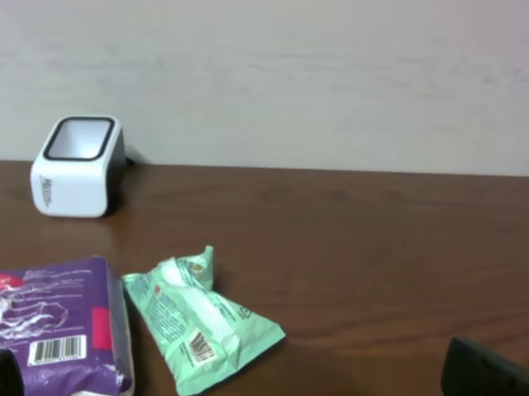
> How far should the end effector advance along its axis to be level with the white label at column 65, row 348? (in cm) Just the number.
12.0
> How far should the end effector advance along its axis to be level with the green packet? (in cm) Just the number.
15.8
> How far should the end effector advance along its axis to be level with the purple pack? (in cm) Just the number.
14.9
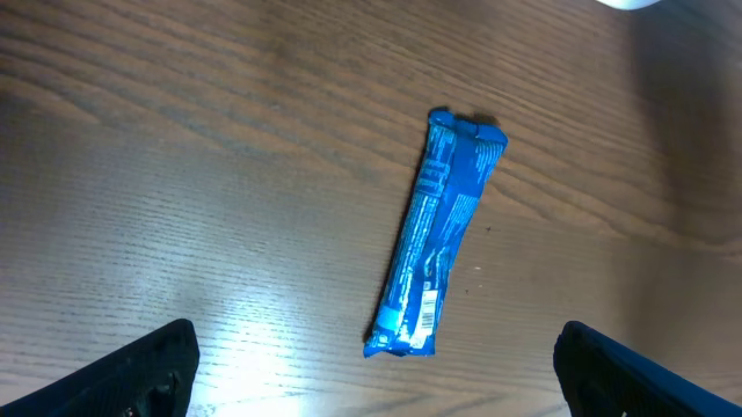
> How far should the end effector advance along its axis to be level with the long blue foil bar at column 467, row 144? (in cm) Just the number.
19.2
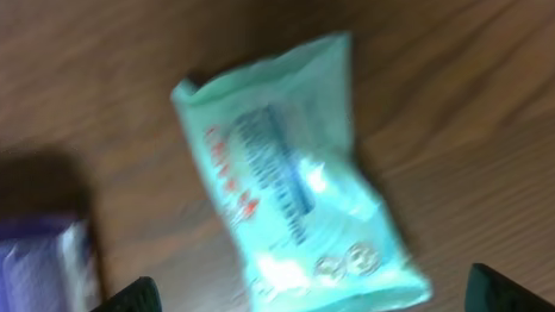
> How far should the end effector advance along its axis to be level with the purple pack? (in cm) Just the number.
4.1
